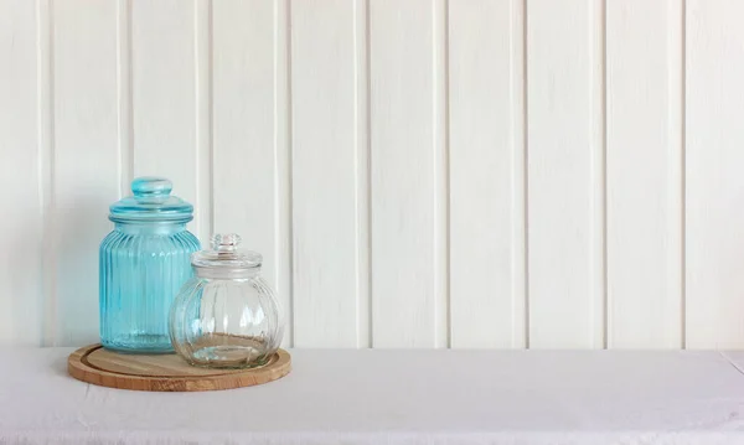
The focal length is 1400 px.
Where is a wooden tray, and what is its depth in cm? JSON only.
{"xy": [166, 372], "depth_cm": 165.3}
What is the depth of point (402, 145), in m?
1.887
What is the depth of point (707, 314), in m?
1.894
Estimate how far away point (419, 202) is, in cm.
189.1
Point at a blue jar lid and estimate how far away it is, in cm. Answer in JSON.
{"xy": [151, 202], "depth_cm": 179.4}
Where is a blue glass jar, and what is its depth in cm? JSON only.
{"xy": [144, 267], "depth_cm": 180.2}
